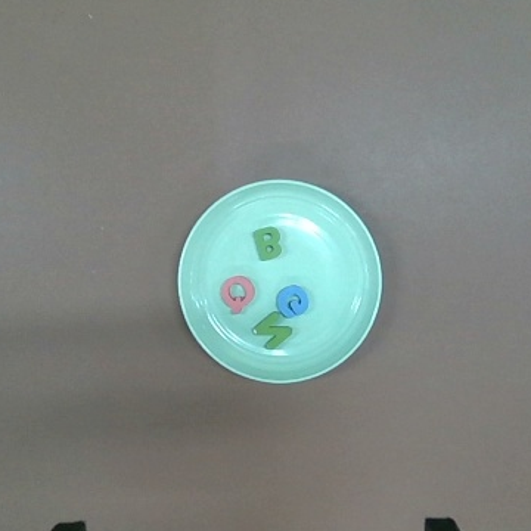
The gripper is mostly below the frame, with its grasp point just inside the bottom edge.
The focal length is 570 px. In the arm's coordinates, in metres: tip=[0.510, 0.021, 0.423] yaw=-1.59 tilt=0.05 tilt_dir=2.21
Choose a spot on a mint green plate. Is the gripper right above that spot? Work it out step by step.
Mint green plate: pixel (279, 261)
Going straight down, the gripper lands at: (296, 319)
Gap right in the picture ≈ -0.016 m
Gap up in the picture ≈ 0.058 m
Picture right, in the arm's axes = (cos(yaw), sin(yaw)) = (cos(-1.59), sin(-1.59)) = (-0.019, -1.000)
Picture up, in the arm's axes = (-sin(yaw), cos(yaw)) = (1.000, -0.019)
Move = gap right × picture right + gap up × picture up = -0.016 × (-0.019, -1.000) + 0.058 × (1.000, -0.019) = (0.058, 0.015) m
New position = tip + move = (0.510, 0.021) + (0.058, 0.015) = (0.568, 0.036) m
Length of the move = √(0.058² + 0.015²) = 0.060 m
Lined up (within 0.02 m)? 0.060 ≥ 0.02, so no
